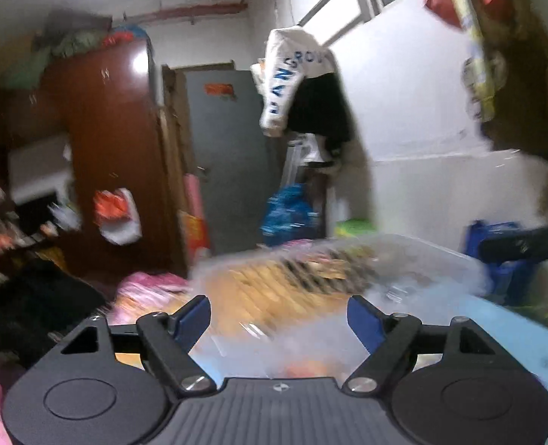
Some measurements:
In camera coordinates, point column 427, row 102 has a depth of 0.85 m.
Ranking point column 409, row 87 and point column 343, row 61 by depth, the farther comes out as point column 343, row 61.
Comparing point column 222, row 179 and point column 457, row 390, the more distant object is point column 222, row 179.
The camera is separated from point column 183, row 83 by 2.38 m.
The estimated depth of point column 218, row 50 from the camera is 2.55 m.
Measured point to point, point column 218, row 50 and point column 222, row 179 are 1.43 m apart.
